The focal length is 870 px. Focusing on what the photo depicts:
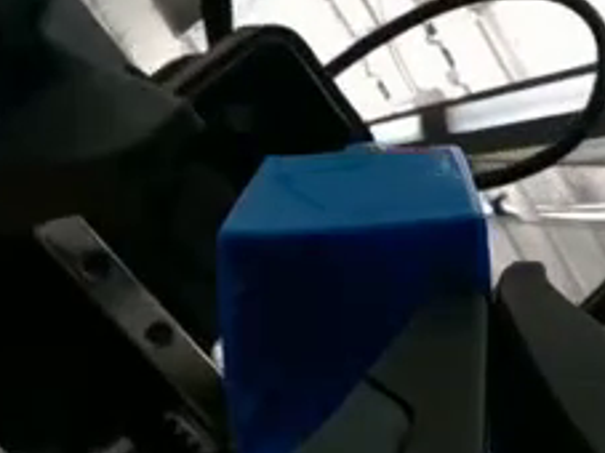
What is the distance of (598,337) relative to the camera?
8.3cm

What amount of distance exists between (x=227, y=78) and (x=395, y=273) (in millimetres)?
130

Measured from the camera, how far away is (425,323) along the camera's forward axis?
88 millimetres

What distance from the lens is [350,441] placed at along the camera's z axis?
6.5cm

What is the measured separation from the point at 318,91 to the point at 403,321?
13.2cm

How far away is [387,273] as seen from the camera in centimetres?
10.3

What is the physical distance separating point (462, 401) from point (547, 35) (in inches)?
89.86

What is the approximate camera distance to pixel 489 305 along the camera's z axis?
0.312 ft

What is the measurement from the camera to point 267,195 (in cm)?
11.9

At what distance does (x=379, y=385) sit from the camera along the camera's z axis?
0.245 feet

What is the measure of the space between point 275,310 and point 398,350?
0.03 metres

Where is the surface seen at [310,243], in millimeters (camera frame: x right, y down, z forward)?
(1, 2, 103)

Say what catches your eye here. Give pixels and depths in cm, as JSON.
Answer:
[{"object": "blue block", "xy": [347, 299], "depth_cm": 10.4}]

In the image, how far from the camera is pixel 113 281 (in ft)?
0.62

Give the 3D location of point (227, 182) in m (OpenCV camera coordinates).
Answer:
(-0.018, -0.011, 0.221)
